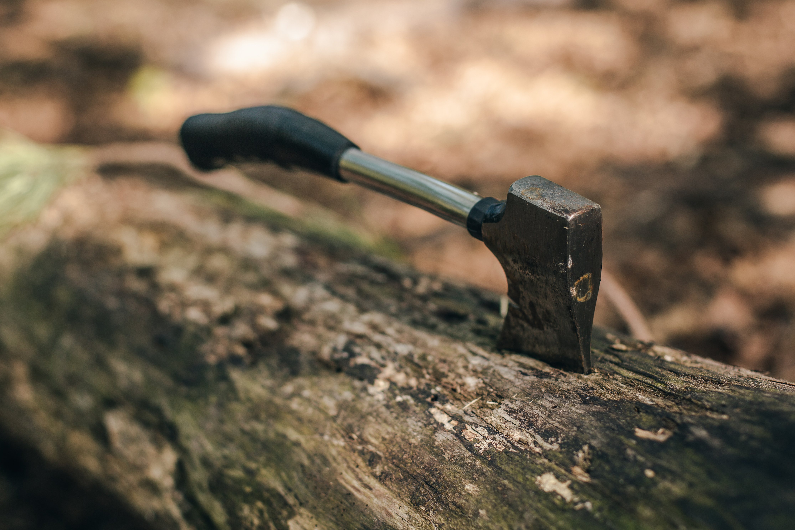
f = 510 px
From where this photo was taken, how far away is the steel handle shaft at 325,160? Answer in centimetres. 34.8
Depth reading at the axe head wedge at 548,271? Answer in centimetres. 26.5
Tell me the distance between the camera and the metal shaft at 408,185. Answer in centimetres. 30.9
How far away does the hatchet at 507,226 sit from the point where this was shot? Answer in centimetres. 27.2
In this picture, how far from the camera is the spot at pixel 58,304? Answer in centimetres. 41.8
The axe head wedge at 548,271 and the hatchet at 507,226: distance? Answer in centimetres. 3.2
